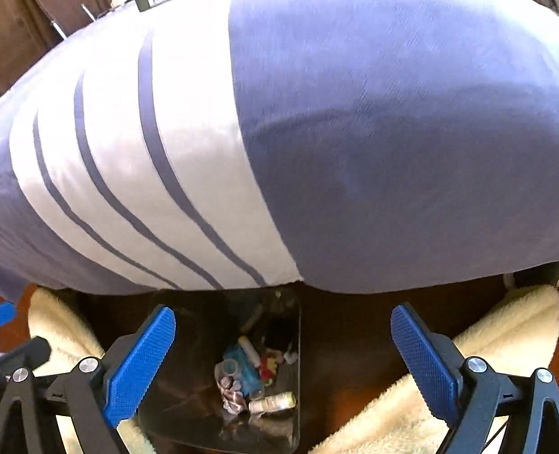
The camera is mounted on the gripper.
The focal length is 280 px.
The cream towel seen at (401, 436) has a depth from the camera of 211 mm.
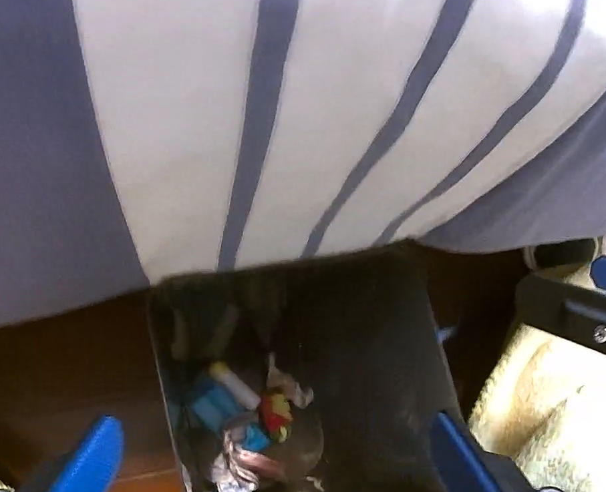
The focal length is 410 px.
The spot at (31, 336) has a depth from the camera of 345 mm.
